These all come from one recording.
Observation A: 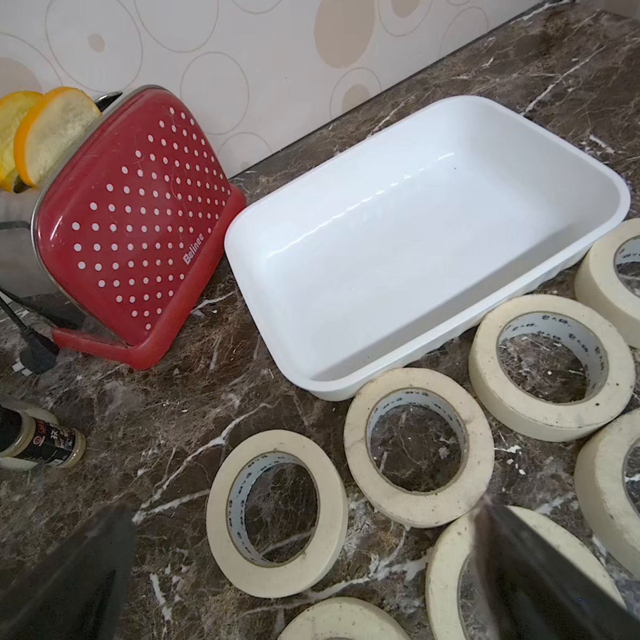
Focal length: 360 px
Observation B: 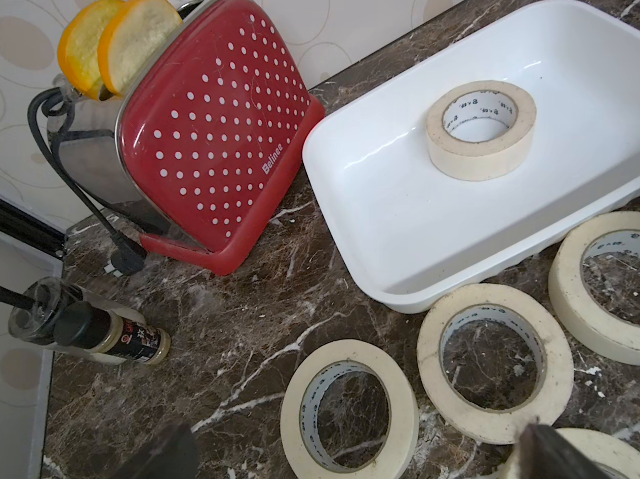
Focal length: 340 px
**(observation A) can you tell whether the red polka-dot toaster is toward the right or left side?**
left

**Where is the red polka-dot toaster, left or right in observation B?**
left

